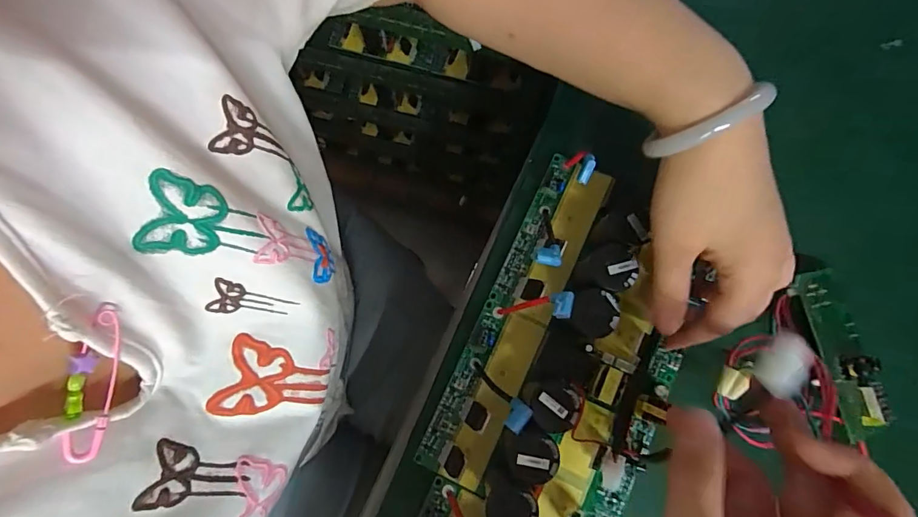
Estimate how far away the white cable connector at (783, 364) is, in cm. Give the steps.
Endpoints: (806, 340), (763, 387)
Real size ≈ 2.5 cm
Size in the image = √((806 - 763)² + (387 - 340)²) = 64 px
Focal length ≈ 460 px
Distance from the camera = focal length · real size / size in the image = 460 · 2.5 / 64 = 18.0 cm
